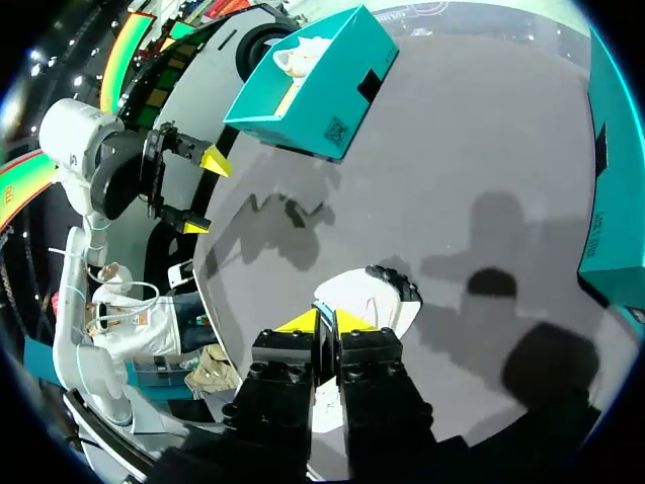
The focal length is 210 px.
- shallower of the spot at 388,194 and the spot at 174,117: The spot at 388,194.
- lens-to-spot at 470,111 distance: 206 mm.
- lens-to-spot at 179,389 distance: 1381 mm.
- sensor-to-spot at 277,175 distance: 482 mm.
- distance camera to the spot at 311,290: 357 mm.
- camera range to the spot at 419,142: 260 mm.
